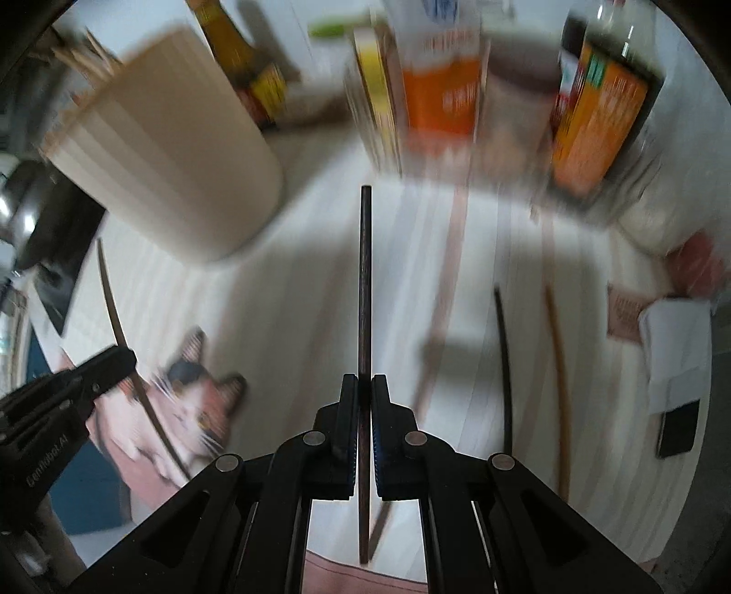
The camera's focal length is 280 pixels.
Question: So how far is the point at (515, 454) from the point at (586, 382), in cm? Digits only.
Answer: 7.6

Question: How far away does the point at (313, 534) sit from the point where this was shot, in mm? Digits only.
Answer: 154

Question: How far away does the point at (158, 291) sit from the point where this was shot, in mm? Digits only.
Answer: 244

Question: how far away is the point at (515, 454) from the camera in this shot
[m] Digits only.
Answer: 0.150

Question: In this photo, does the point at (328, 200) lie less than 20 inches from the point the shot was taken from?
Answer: yes

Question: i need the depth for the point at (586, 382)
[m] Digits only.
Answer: 0.154

